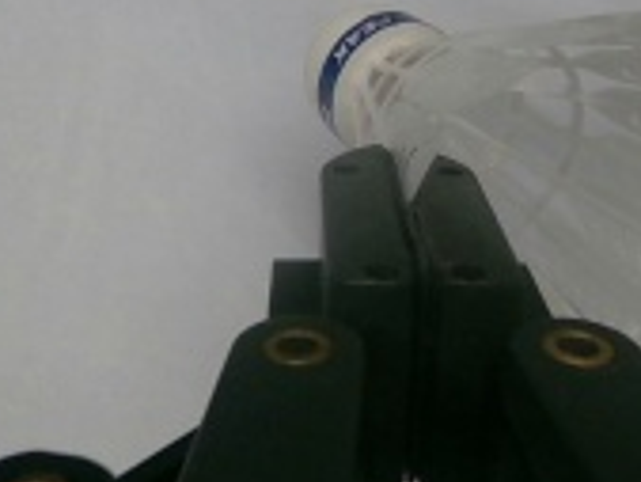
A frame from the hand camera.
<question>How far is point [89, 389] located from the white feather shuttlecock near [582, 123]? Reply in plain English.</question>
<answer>It comes to 111 millimetres.</answer>
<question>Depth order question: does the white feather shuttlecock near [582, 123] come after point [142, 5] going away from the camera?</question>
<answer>No.</answer>
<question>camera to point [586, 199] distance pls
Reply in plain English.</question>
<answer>Maybe 125 millimetres.</answer>
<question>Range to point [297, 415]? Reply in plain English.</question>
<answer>65 millimetres.</answer>
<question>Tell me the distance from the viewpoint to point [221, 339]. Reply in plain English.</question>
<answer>The depth is 171 millimetres.</answer>
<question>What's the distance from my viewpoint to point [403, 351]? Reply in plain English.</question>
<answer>I'd estimate 82 millimetres.</answer>
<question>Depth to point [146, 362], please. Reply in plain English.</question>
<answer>That's 173 millimetres.</answer>
